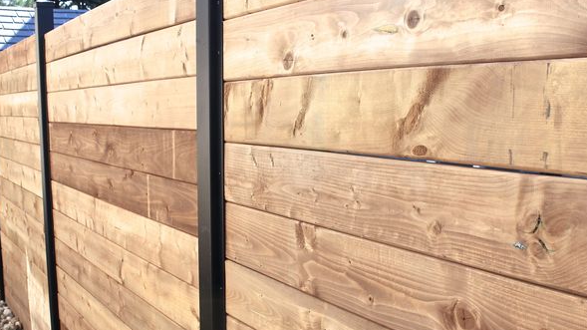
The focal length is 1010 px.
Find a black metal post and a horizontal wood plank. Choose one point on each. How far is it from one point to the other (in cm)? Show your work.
Black metal post: at (47, 185), depth: about 481.7 cm
Horizontal wood plank: at (130, 105), depth: about 376.0 cm
Difference across the image: about 62.8 cm
Depth difference = 481.7 - 376.0 = 105.7 cm
Distance = sqrt(difference across the image^2 + depth difference^2) = sqrt(62.8^2 + 105.7^2) = 122.9 cm
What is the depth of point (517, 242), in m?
2.516
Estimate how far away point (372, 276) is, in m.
2.757
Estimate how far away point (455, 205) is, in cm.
259.7
